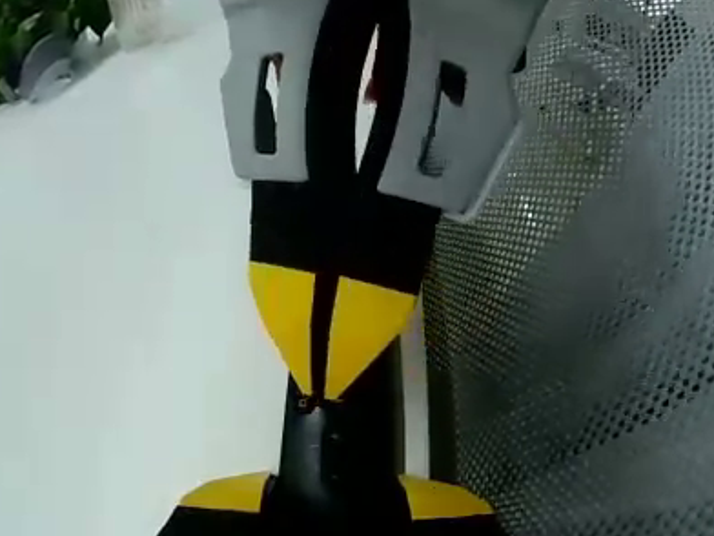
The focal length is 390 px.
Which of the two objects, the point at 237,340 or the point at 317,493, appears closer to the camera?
the point at 317,493

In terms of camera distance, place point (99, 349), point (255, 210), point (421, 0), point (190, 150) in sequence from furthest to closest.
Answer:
point (190, 150) > point (99, 349) > point (255, 210) > point (421, 0)

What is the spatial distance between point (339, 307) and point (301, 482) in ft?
0.188

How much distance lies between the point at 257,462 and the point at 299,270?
0.074 meters

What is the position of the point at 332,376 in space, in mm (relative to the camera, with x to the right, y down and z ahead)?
(-7, 32, 109)

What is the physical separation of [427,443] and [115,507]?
12.1 cm

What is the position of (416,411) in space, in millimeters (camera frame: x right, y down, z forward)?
(22, 53, 135)

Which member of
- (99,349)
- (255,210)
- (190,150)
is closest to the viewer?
(255,210)

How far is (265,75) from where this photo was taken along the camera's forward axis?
0.087m

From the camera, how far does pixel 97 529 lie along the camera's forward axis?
0.310ft

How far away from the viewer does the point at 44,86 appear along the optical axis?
364 millimetres

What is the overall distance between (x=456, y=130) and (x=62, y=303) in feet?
0.657

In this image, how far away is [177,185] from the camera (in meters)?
0.221

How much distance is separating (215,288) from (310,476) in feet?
0.324

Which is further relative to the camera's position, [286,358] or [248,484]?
[286,358]

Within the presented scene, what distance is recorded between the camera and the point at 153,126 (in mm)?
275

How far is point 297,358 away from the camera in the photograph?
4.31 inches

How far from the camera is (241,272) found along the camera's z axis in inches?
6.94

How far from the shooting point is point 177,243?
18.8 cm

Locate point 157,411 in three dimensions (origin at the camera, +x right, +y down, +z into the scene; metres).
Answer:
(-0.079, 0.056, 0.130)

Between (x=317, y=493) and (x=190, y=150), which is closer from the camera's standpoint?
(x=317, y=493)

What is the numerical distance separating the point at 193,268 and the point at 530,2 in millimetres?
174

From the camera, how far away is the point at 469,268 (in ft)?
0.577
